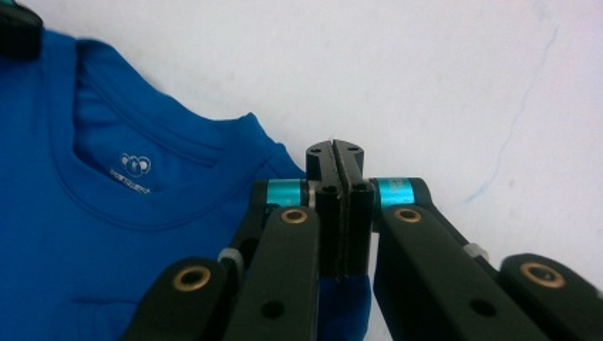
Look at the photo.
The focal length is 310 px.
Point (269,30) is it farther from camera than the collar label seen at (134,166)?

yep

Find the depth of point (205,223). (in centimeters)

13.4 cm or so.

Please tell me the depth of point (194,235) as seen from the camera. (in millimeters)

I'd say 131 mm.

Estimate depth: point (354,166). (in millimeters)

Its depth is about 94 mm.

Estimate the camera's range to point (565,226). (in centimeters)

The depth is 13.1 cm.

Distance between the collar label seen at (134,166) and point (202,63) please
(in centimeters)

About 8.4 cm apart.

